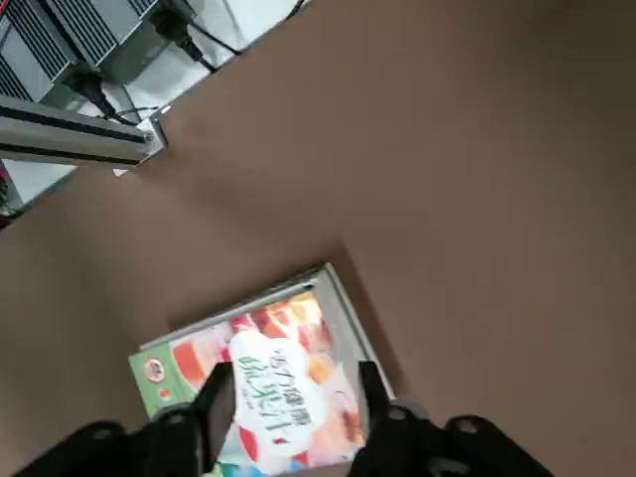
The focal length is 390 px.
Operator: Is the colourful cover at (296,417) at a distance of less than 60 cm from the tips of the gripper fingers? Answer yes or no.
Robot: Yes
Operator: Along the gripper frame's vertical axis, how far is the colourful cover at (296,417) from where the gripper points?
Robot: Down 15.5 cm
